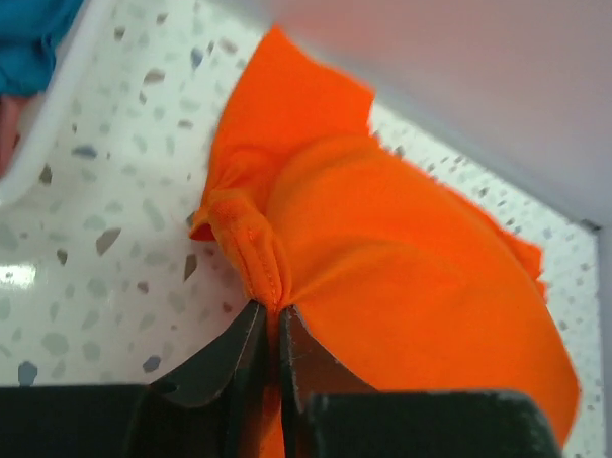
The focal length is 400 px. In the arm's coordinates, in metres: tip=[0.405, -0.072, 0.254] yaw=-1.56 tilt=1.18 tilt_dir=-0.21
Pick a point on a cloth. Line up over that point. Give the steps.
Cloth: at (12, 32)
Spot straight below the gripper: (153, 335)
Error right in the image ≈ -0.127 m
Error up in the image ≈ 0.193 m
Image right, in the arm's axes = (cos(yaw), sin(yaw)) = (cos(-1.56), sin(-1.56)) = (0.011, -1.000)
Image up, in the arm's axes = (-sin(yaw), cos(yaw)) = (1.000, 0.011)
Move = error right × image right + error up × image up = -0.127 × (0.011, -1.000) + 0.193 × (1.000, 0.011) = (0.192, 0.129) m
Goal = tip + move = (0.405, -0.072) + (0.192, 0.129) = (0.597, 0.057) m
Distance to move = √(0.192² + 0.129²) = 0.231 m
Lined up before moving (within 0.02 m)? 0.231 ≥ 0.02, so no
